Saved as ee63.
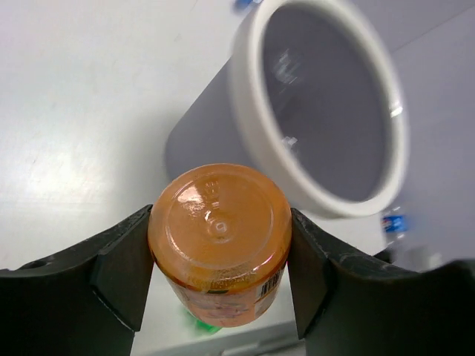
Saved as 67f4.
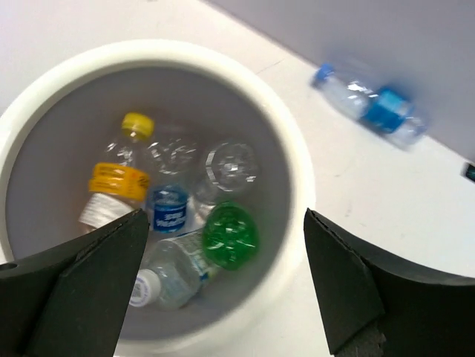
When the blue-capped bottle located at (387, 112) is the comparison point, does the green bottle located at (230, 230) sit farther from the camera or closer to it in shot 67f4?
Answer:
Closer
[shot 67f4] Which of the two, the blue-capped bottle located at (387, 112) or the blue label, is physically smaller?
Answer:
The blue label
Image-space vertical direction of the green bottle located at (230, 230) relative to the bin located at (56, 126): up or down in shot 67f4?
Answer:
Down
